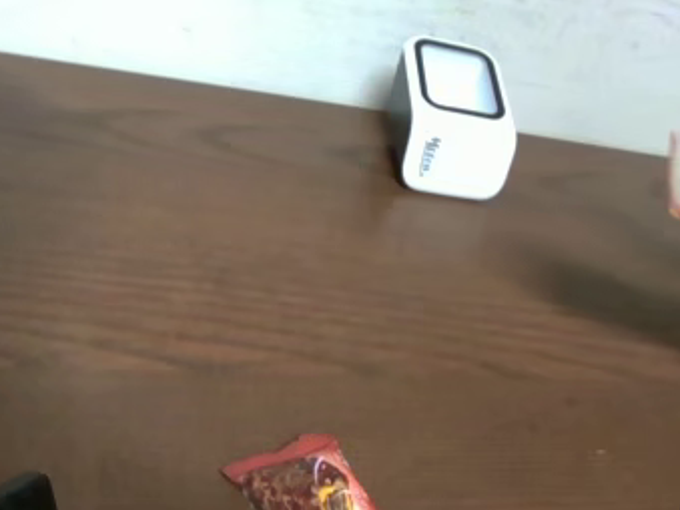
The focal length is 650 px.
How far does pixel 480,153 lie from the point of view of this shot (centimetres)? 50.0 centimetres
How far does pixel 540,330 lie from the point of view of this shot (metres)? 0.412 metres
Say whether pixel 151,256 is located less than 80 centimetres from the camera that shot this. yes
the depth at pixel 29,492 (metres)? 0.090 metres
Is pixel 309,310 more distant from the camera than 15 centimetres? yes
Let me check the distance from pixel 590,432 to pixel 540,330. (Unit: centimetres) 8.1 centimetres
